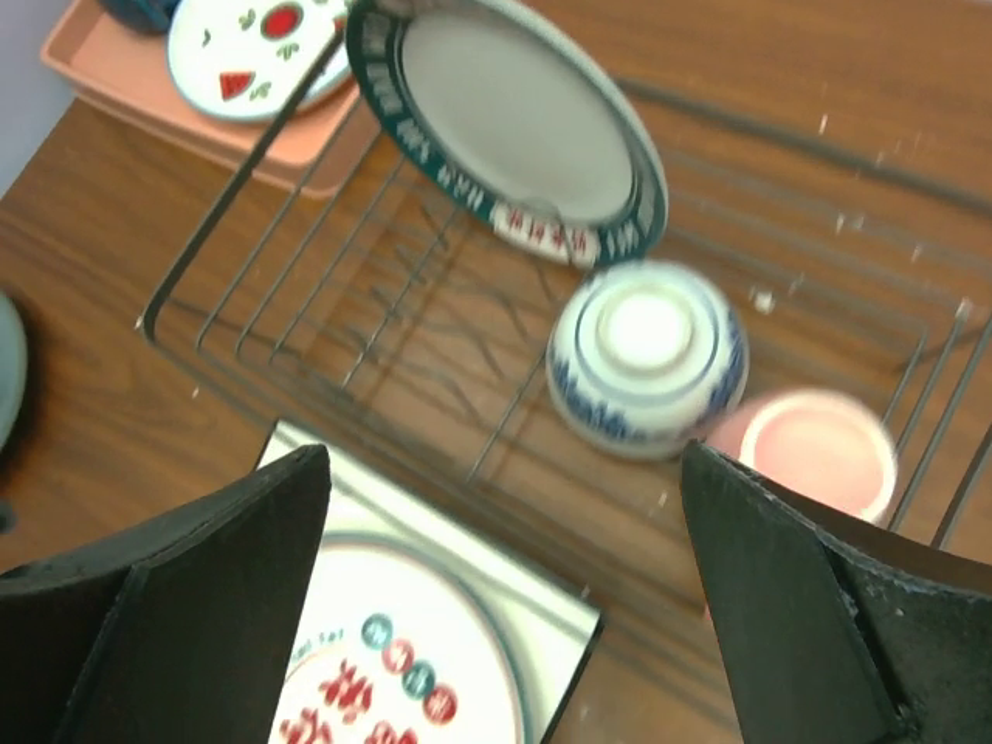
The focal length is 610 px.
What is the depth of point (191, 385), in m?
0.464
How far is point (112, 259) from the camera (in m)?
0.513
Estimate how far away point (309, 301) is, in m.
0.446
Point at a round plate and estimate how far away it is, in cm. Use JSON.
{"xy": [490, 99], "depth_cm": 31.9}
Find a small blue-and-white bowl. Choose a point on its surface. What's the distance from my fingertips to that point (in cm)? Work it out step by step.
Where the fingertips would meet: pixel (502, 455), depth ≈ 14.9 cm
Small blue-and-white bowl: pixel (648, 355), depth ≈ 31.6 cm
Ahead = object depth - fingertip depth = 31.6 - 14.9 = 16.7 cm
Right of the fingertips ≈ 7.4 cm
Down from the fingertips ≈ -3.1 cm
Distance = √(ahead² + right² + down²) = √(16.7² + 7.4² + (-3.1)²) = 18.5 cm
